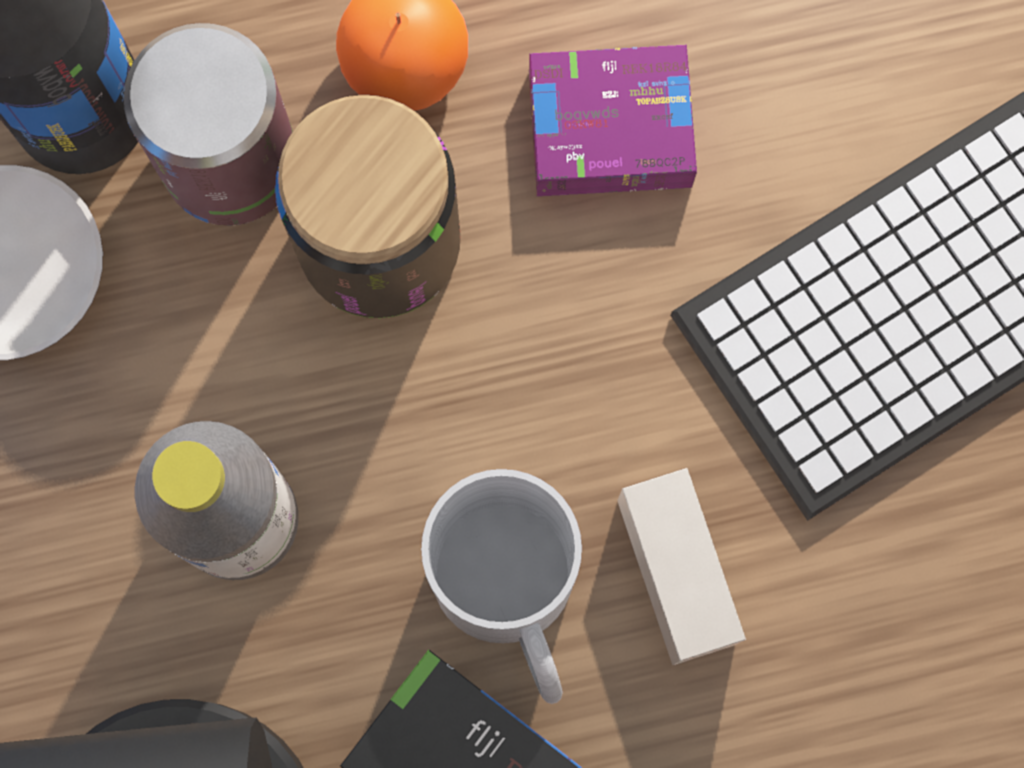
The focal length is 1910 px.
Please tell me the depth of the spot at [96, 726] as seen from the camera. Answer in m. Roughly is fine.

Maybe 0.94 m.

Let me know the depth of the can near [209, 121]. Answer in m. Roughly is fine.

Approximately 0.92 m.

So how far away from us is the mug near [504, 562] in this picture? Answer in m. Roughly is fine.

That's 0.99 m.

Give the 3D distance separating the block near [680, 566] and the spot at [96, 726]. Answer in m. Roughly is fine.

Around 0.30 m.

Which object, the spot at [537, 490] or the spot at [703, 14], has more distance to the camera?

The spot at [703, 14] is the farther one.

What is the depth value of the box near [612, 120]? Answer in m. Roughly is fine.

About 1.01 m from the camera.

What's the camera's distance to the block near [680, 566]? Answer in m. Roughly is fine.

Looks like 0.95 m.

